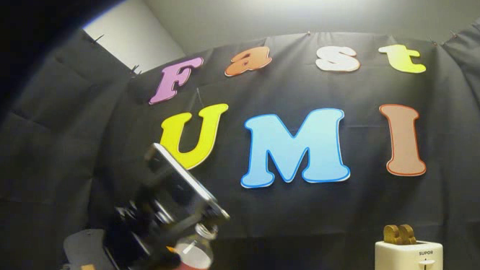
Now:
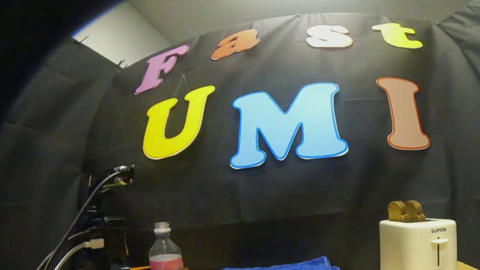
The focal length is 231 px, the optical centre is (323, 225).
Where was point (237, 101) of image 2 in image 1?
[249, 121]
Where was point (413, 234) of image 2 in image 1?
[403, 255]
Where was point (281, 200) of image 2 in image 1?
[286, 219]
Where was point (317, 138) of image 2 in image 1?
[322, 163]
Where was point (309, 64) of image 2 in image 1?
[317, 88]
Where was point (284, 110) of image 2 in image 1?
[293, 134]
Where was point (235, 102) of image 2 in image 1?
[247, 123]
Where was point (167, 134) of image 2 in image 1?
[182, 148]
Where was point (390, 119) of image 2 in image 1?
[390, 146]
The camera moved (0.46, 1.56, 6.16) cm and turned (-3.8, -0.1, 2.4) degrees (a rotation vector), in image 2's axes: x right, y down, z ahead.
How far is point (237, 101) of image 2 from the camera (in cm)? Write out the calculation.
In image 1: (249, 121)
Lens distortion: too large to triangulate
Depth by eye ≈ 61.9 cm
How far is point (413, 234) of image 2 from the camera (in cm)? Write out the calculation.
In image 1: (403, 255)
Lens distortion: too large to triangulate
Depth by eye ≈ 41.7 cm
